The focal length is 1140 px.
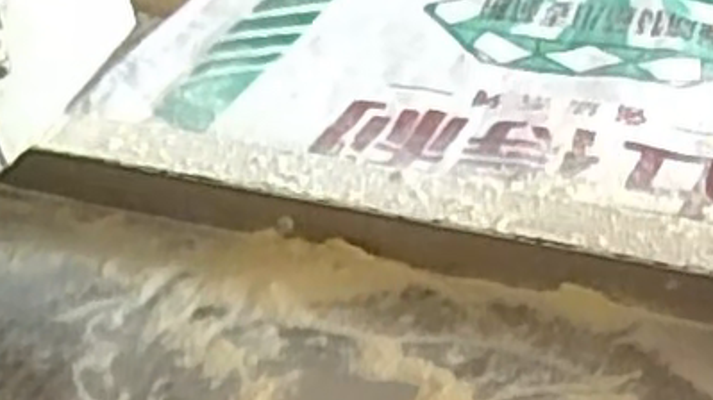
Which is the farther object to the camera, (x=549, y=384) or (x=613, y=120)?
(x=613, y=120)

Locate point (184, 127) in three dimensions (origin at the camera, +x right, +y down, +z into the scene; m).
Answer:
(-0.093, -0.040, 0.645)

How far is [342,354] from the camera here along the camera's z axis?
565 mm

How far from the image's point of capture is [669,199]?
0.56 m

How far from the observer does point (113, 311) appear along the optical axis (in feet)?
1.99

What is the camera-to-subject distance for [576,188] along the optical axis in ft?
1.87

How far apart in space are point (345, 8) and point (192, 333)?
261 mm

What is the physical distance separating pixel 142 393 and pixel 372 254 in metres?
0.13

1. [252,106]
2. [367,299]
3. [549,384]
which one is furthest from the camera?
[252,106]

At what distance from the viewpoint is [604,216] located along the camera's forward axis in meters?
0.53

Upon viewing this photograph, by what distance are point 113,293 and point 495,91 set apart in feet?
0.78

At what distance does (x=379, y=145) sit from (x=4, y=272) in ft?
0.68

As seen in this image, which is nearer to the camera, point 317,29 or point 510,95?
point 510,95

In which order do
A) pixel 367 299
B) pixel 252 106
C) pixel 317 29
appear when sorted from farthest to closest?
pixel 317 29 → pixel 252 106 → pixel 367 299

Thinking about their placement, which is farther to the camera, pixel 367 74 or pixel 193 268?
pixel 367 74

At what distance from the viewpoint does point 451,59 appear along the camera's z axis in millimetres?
694

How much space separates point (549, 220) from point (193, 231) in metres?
0.21

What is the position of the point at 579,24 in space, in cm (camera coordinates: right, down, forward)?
(14.2, -11.3, 71.3)

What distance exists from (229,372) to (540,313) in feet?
0.50

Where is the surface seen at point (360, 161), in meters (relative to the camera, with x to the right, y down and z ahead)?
(0.002, -0.020, 0.595)

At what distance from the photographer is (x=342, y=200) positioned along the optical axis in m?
0.56

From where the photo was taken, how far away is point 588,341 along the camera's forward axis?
546 millimetres

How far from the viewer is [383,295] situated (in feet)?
1.93
